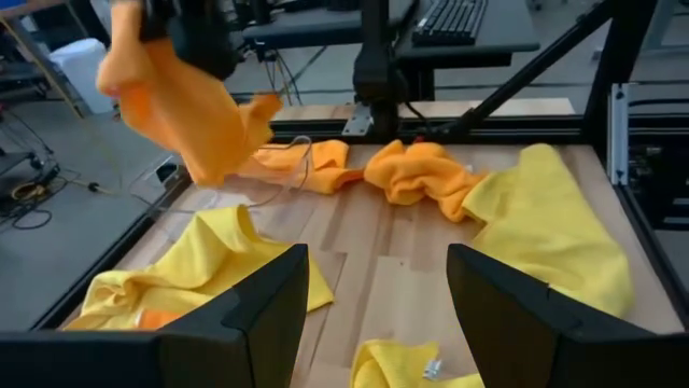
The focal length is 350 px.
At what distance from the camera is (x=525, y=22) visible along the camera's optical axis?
3.073 feet

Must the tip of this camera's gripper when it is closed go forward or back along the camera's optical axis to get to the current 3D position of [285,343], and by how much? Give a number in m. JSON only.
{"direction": "back", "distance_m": 0.029}

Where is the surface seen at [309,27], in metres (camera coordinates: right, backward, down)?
(-0.105, -0.957, -0.468)

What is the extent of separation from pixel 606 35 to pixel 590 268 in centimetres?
34.8

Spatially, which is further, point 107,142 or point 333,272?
point 107,142

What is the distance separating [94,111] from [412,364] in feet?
14.149

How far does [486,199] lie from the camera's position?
48.9 cm

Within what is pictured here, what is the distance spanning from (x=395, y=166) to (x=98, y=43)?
159.10 inches

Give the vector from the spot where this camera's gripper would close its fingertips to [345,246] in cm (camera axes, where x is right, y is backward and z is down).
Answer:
(-1.4, -38.7, 5.0)

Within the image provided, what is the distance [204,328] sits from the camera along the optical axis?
5.8cm

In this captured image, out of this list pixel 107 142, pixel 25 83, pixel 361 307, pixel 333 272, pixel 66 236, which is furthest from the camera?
pixel 25 83

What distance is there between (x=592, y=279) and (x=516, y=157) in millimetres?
276

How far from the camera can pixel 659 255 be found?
406mm

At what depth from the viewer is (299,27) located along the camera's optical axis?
38.04 inches

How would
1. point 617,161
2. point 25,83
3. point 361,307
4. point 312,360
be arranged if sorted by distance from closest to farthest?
point 312,360, point 361,307, point 617,161, point 25,83

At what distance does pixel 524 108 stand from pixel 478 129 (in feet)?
0.466

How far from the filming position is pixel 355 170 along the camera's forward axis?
0.580 metres

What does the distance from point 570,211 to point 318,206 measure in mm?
361

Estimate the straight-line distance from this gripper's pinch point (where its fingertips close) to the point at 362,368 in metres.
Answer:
0.273

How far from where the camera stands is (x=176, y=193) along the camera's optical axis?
0.649 metres

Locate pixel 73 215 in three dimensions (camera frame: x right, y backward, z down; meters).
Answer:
(-1.778, -2.239, 0.115)

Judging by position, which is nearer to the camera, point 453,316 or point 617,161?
point 453,316

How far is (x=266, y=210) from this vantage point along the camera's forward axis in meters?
0.582

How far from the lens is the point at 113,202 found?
229.4 cm

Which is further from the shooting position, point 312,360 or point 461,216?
point 461,216

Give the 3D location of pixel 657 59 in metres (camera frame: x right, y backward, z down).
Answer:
(2.317, -2.583, -1.028)

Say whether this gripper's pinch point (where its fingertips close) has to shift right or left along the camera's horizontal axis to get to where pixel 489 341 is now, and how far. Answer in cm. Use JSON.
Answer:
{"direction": "right", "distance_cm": 2.3}
